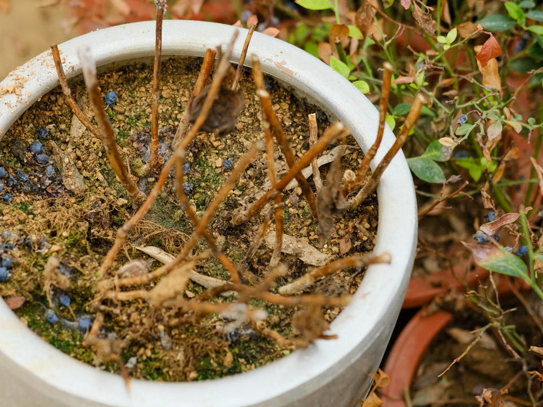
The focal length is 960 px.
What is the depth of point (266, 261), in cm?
72.9
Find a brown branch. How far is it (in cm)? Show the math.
Location: (171, 161)
Endpoints: (101, 275), (237, 30)
Size in the image = √((237 − 101)² + (275 − 30)²) = 280 px
Real size ≈ 17.8 cm
Distance = focal length × real size / size in the image = 960 × 17.8 / 280 = 61.0 cm
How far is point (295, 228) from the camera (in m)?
0.742
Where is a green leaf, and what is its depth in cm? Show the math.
Location: (498, 260)
Endpoints: (463, 245), (527, 272)
Size in the image = √((527 − 463)² + (272 − 245)²) = 69 px
Real size ≈ 4.9 cm
Distance = focal length × real size / size in the image = 960 × 4.9 / 69 = 68.2 cm
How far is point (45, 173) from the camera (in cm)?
73.5
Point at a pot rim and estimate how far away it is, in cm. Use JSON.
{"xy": [172, 394], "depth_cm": 58.5}
